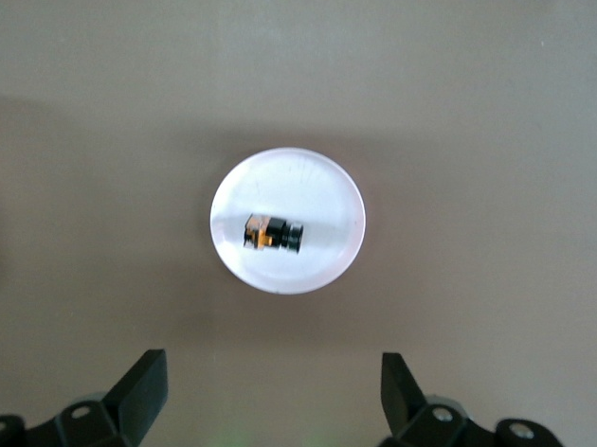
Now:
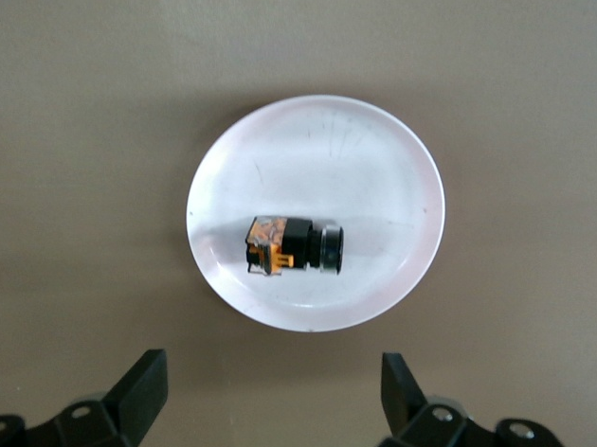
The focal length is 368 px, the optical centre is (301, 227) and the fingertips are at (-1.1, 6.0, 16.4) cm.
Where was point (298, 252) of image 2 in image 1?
[275, 236]
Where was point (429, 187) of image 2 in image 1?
[358, 209]
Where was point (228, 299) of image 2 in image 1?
[228, 264]
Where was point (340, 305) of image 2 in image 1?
[298, 277]
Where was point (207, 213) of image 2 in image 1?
[223, 208]
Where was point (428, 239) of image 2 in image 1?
[355, 241]
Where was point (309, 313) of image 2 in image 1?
[278, 280]
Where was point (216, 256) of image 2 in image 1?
[224, 235]
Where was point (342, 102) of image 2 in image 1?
[310, 155]
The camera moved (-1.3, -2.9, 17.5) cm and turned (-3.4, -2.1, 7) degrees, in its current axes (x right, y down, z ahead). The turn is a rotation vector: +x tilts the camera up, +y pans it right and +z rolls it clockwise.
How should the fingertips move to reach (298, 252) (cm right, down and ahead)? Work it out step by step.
Match in image 1: (275, 236)
Lens distortion: small
With the camera's turn undone = (275, 236) rotated by (3.4, 2.1, -7) degrees = (288, 216)
Parallax in y = 216 − 252 = -36 px
Pixels from centre = 216 − 227 = -11 px
Depth = (focal length × move down − pixels from centre × move ahead) ÷ parallax = (368 × (-2.9) − (-11) × 17.5) ÷ (-36) = (-1067.2 − (-192.5)) ÷ (-36) = -874.7 ÷ (-36) = 24.3 cm
Right of the camera = (x − centre x) × depth ÷ focal length = (298 − 301) × 24.3 ÷ 368 = -0.2 cm
Down from the camera = (y − centre y) × depth ÷ focal length = (252 − 227) × 24.3 ÷ 368 = 1.7 cm
Offset = (right, down, depth) − fingertips = (-0.2, 1.7, 24.3) − (-1.1, 6.0, 16.4) = (0.9, -4.3, 7.9) cm
Between the fingers? no
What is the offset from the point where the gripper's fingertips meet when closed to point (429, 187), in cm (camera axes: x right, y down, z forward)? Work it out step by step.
Match in image 1: (358, 209)
Lens distortion: small
With the camera's turn undone = (358, 209) rotated by (3.4, 2.1, -7) degrees = (368, 179)
Parallax in x = 368 − 429 = -61 px
Pixels from centre = 368 − 301 = 67 px
Depth = (focal length × move right − pixels from centre × move ahead) ÷ parallax = (368 × (-1.3) − 67 × 17.5) ÷ (-61) = (-478.4 − 1172.5) ÷ (-61) = -1650.9 ÷ (-61) = 27.1 cm
Right of the camera = (x − centre x) × depth ÷ focal length = (429 − 301) × 27.1 ÷ 368 = 9.4 cm
Down from the camera = (y − centre y) × depth ÷ focal length = (187 − 227) × 27.1 ÷ 368 = -2.9 cm
Offset = (right, down, depth) − fingertips = (9.4, -2.9, 27.1) − (-1.1, 6.0, 16.4) = (10.5, -8.9, 10.7) cm
Between the fingers? no
